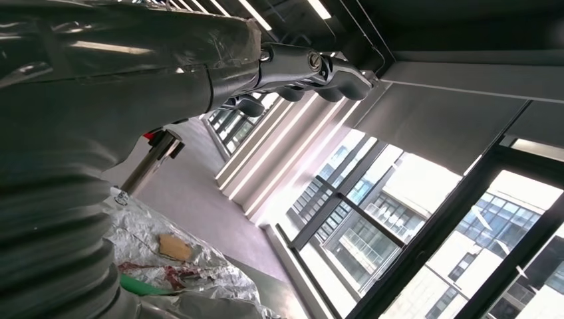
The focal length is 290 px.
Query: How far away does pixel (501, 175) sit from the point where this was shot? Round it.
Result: 2.5 meters
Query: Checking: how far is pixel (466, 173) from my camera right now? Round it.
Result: 2.6 meters
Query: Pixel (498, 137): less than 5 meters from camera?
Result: yep
